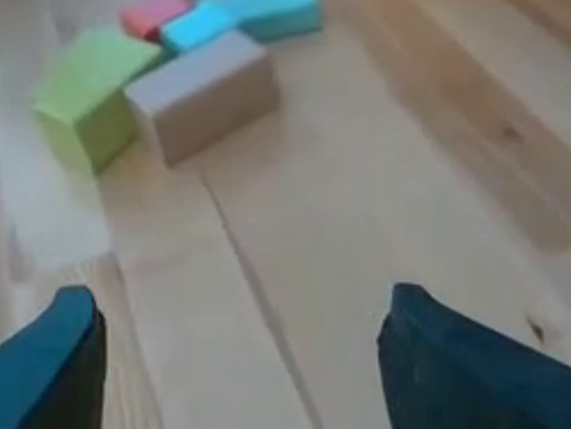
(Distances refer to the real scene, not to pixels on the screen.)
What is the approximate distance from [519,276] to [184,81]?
0.15m

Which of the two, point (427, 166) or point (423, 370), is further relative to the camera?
point (427, 166)

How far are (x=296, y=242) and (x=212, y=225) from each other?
0.04 metres

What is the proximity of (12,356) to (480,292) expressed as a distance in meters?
0.20

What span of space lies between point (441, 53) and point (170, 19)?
0.418ft

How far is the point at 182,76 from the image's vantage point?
31.7 cm

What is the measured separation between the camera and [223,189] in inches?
12.22

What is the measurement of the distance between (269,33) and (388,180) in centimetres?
11.9

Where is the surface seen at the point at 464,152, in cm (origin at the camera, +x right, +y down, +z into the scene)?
(6.9, -2.5, 30.7)

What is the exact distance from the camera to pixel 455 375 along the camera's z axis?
0.281ft

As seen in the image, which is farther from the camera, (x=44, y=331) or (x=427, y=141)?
(x=427, y=141)

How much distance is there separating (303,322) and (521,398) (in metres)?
0.19

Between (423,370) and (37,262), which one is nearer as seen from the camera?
(423,370)

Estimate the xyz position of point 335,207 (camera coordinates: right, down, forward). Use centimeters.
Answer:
(1.8, -0.3, 29.5)

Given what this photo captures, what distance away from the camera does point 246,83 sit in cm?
32.4

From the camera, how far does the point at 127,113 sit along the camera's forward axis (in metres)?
0.33

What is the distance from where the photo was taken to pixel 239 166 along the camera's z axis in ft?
1.04

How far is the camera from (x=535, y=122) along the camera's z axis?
315 mm

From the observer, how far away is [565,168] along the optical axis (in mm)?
295

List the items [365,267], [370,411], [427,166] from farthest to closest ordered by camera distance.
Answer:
[427,166] > [365,267] > [370,411]

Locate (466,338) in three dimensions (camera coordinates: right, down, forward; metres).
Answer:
(0.021, 0.014, 0.090)

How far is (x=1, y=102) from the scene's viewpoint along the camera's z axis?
37.7 cm

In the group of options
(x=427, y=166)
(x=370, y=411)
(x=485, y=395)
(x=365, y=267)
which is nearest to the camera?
(x=485, y=395)
